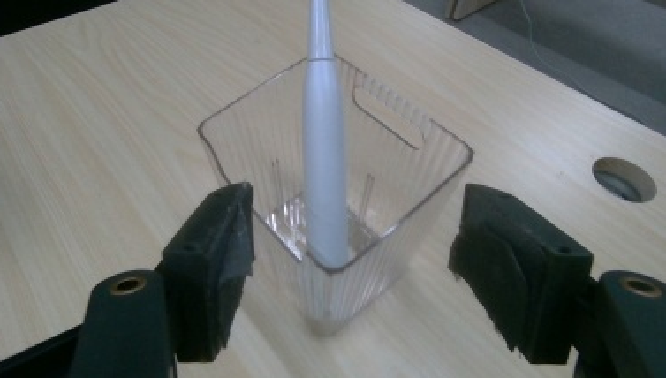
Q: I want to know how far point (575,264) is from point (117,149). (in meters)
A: Around 0.343 m, point to point.
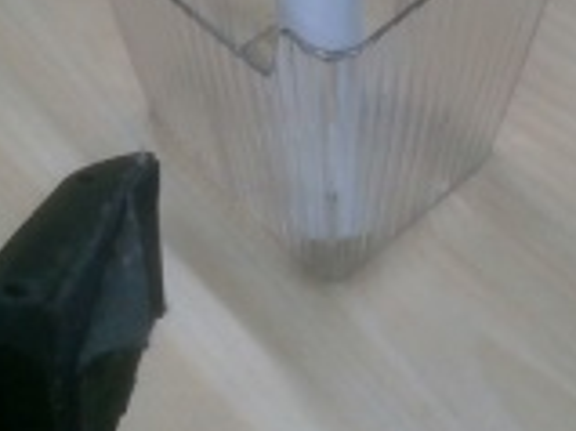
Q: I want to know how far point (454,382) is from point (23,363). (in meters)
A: Around 0.176 m, point to point.
